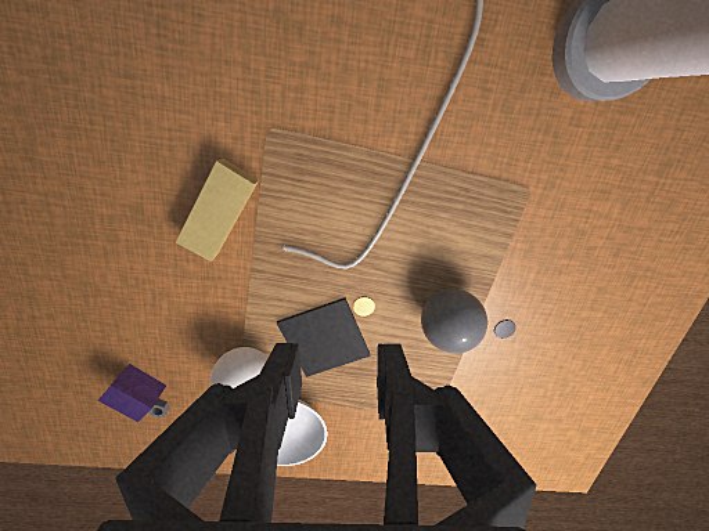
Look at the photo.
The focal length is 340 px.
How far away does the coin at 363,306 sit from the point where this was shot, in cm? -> 38.3 cm.
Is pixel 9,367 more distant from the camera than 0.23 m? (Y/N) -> Y.
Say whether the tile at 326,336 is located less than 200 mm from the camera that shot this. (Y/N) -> N.
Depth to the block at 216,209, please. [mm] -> 316 mm.
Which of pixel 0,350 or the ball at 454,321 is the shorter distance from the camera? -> The ball at 454,321.
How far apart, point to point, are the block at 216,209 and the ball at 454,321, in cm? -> 24.5 cm.
